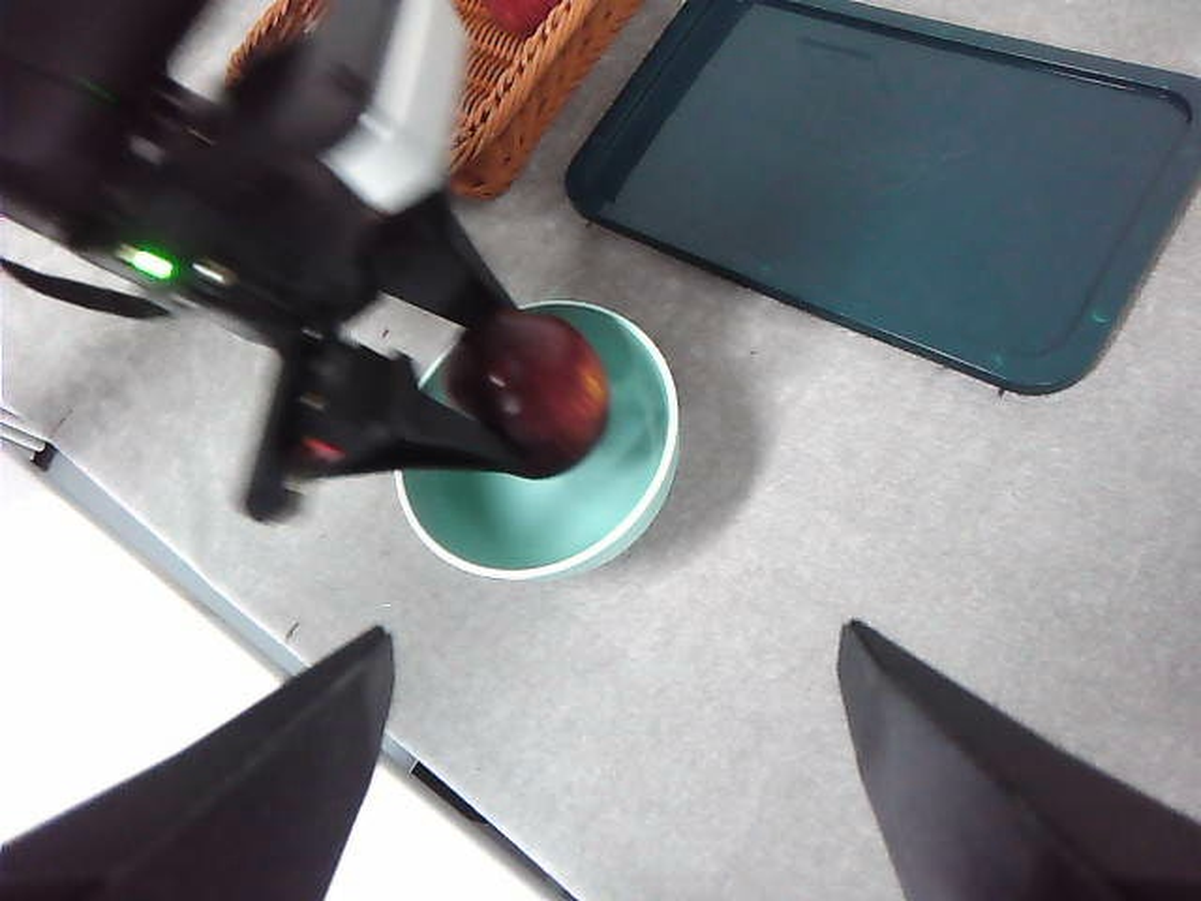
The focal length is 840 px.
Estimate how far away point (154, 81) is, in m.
0.19
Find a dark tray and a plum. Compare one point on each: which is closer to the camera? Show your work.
Dark tray: at (901, 179), depth ≈ 39.1 cm
Plum: at (532, 391), depth ≈ 28.5 cm
Depths: 28.5 < 39.1
Closer to the camera: plum
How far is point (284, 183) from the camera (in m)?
0.21
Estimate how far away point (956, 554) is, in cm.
32.5
